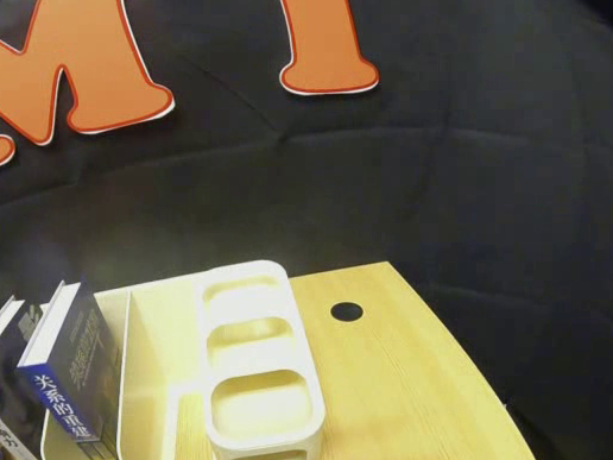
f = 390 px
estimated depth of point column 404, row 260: 32 in
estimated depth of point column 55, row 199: 20 in
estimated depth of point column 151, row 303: 17 in
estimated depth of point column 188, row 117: 21 in
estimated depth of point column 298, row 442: 10 in
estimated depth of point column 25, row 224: 20 in
